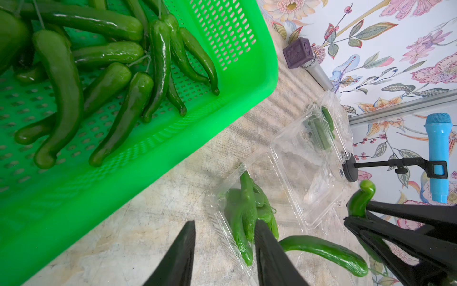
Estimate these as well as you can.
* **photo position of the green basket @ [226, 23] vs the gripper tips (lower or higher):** higher
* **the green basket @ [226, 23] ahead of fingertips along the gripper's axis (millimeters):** 220
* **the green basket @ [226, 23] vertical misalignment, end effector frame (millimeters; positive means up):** 124
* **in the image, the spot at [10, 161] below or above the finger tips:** above
